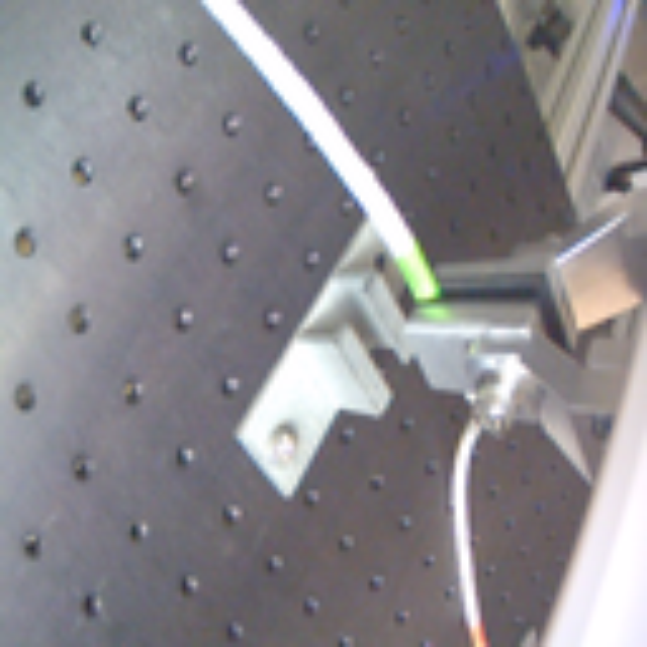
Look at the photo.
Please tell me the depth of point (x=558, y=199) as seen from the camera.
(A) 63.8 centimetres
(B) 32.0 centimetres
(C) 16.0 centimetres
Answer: (B)
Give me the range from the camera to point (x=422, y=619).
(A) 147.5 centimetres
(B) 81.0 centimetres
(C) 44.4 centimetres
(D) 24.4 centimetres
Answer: (D)
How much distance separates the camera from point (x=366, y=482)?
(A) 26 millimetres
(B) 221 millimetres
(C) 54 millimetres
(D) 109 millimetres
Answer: (B)
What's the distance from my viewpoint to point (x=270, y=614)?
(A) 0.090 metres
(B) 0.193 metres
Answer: (B)
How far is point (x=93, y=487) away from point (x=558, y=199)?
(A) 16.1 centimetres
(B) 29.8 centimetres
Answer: (B)
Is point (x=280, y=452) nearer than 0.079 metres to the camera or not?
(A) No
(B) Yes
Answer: (A)
